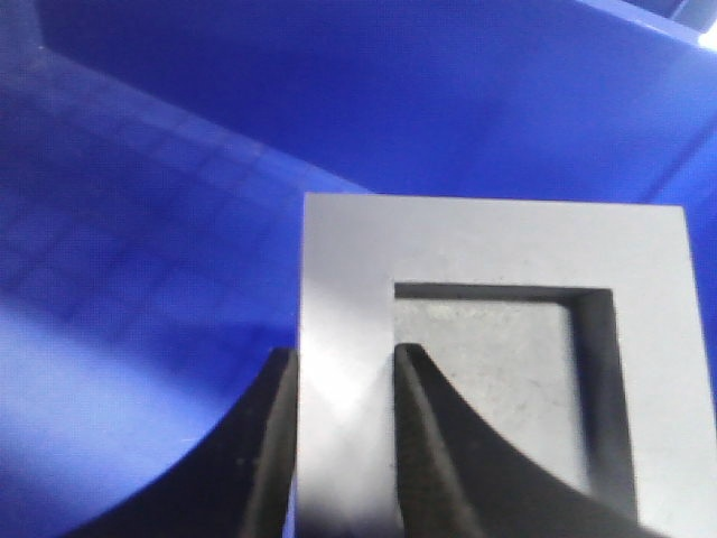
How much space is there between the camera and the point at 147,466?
0.858 ft

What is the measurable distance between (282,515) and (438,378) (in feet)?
0.122

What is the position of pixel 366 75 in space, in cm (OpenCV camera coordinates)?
(1.3, -10.4, 34.3)

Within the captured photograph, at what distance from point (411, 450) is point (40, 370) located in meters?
0.244

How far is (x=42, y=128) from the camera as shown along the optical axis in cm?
37.7

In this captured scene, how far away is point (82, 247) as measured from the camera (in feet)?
1.074

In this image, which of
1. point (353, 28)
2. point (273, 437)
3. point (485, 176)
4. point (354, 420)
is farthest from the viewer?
point (485, 176)

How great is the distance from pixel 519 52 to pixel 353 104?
108 millimetres

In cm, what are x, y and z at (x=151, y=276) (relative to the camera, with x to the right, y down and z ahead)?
(-11.3, 1.9, 32.5)

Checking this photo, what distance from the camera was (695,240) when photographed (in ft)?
0.953

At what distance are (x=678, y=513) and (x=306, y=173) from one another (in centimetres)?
32.2

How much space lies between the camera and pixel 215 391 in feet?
0.950

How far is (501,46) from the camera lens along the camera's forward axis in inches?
11.84

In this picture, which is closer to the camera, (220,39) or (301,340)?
(301,340)

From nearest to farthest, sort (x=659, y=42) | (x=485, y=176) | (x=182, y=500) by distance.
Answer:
1. (x=182, y=500)
2. (x=659, y=42)
3. (x=485, y=176)

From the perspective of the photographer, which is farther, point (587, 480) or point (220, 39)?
point (220, 39)

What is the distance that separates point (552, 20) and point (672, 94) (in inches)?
2.81

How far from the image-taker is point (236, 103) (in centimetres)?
39.7

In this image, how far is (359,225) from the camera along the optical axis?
0.140 meters

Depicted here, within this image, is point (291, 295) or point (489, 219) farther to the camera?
point (291, 295)

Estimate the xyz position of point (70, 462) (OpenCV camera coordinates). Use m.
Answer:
(-0.127, 0.100, 0.257)

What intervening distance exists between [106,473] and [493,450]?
0.233 m

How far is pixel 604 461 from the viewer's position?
13.1cm
